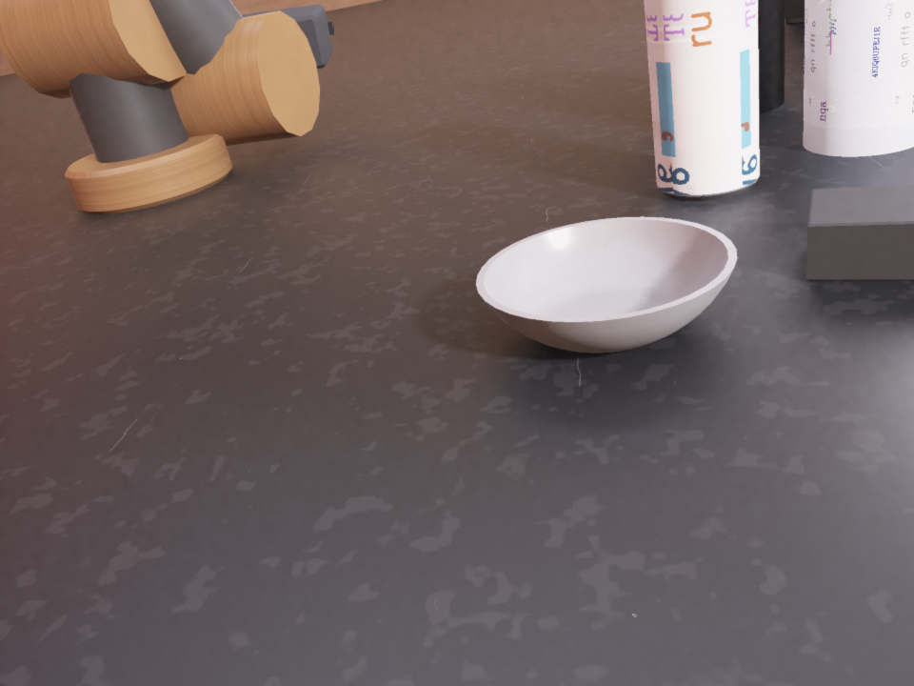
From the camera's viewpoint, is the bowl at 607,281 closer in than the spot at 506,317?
no
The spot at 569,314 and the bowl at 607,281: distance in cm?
3.0
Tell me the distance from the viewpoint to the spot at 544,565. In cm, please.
20.3
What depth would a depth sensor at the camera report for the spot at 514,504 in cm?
22.7
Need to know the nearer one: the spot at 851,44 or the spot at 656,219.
spot at 656,219
